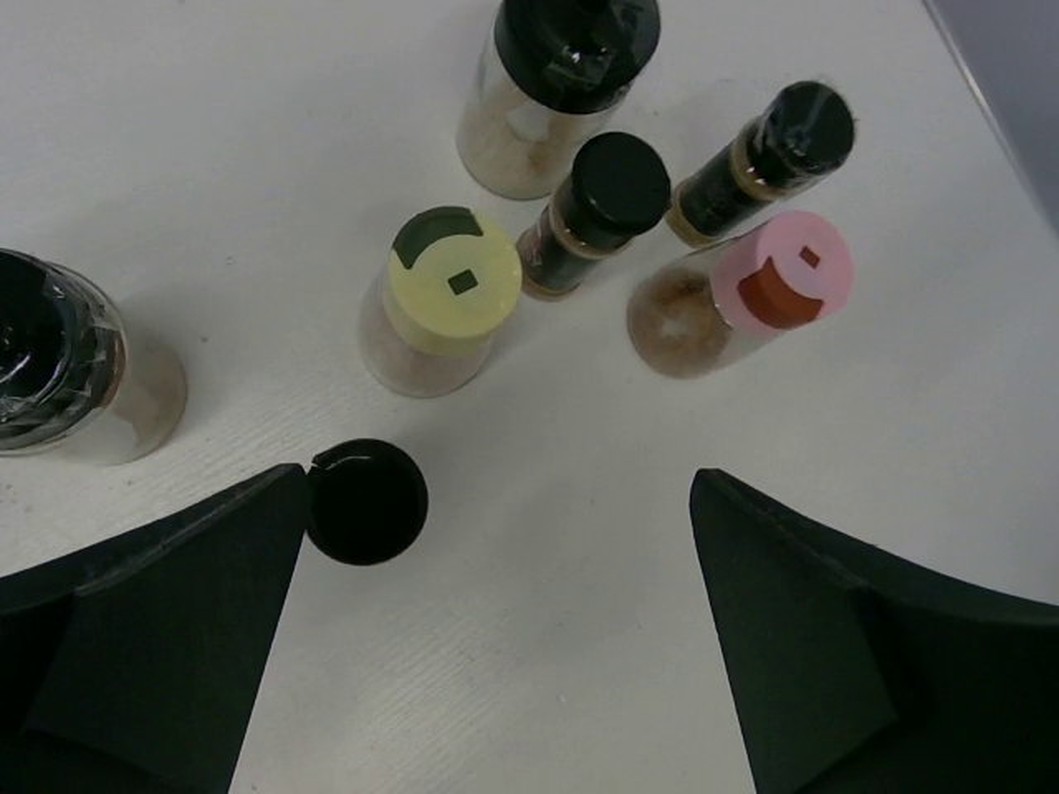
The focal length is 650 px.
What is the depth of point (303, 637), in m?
0.291
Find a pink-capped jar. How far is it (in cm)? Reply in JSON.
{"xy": [770, 282], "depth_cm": 25.3}
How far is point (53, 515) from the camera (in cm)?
27.0
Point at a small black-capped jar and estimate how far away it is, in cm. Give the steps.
Pixel: (368, 502)
Opposite edges: (367, 439), (367, 564)
Size in pixels = 564 - 439 = 125 px
Physical size ≈ 4.0 cm
Depth = focal length · physical size / size in pixels = 650 · 4.0 / 125 = 20.8 cm
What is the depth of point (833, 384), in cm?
38.1
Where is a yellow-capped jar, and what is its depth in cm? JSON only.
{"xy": [444, 290], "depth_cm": 21.7}
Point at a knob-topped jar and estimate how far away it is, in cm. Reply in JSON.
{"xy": [563, 66], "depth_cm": 23.6}
